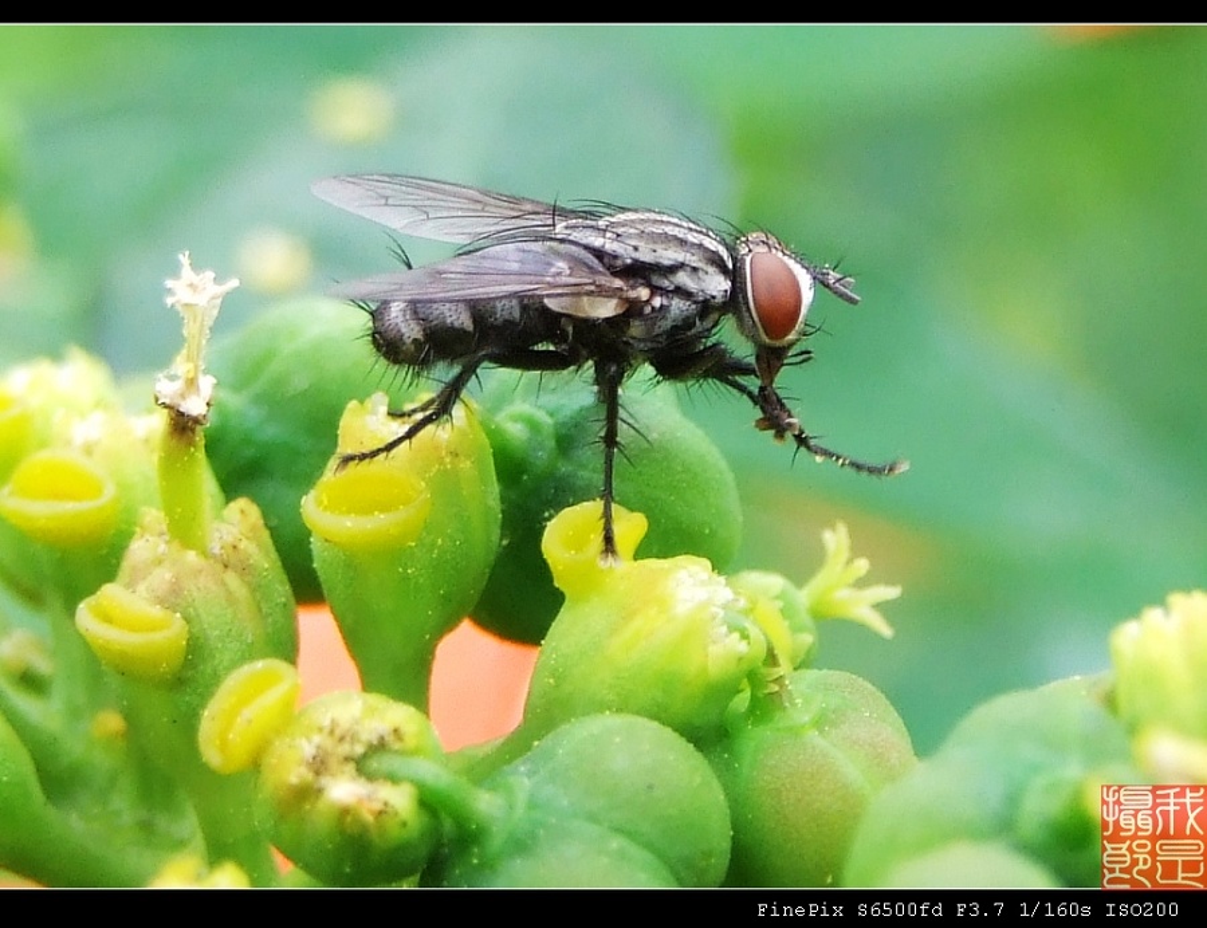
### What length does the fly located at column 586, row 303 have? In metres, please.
0.010 m end to end.

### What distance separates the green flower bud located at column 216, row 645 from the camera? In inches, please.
1.2 in from the camera.

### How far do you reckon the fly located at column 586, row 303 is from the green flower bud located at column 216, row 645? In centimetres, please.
Around 1.1 cm, point to point.

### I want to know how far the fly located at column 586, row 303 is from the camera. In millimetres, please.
39 mm or so.

